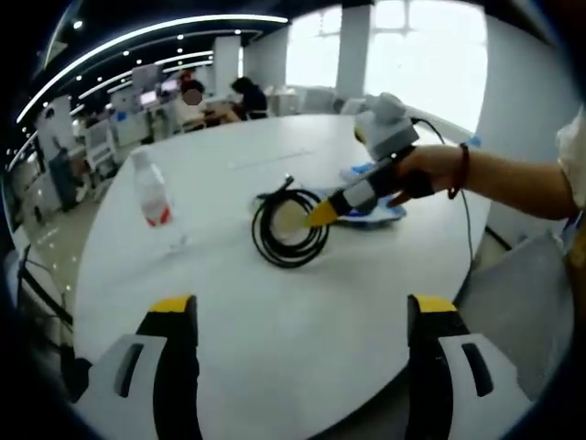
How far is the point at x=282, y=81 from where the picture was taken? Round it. 381 cm
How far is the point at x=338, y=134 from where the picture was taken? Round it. 85 cm
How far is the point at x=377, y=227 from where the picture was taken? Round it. 35 cm
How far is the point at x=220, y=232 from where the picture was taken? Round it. 32 cm
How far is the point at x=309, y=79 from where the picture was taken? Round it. 320 cm
